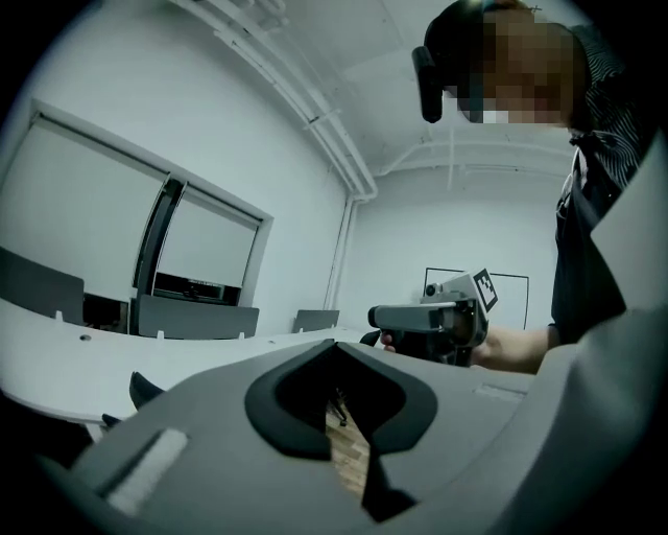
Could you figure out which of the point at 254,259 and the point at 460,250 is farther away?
The point at 460,250
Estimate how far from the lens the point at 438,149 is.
5.9 feet
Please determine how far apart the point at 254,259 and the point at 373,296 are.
5.1 feet
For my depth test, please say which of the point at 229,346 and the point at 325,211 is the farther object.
The point at 325,211
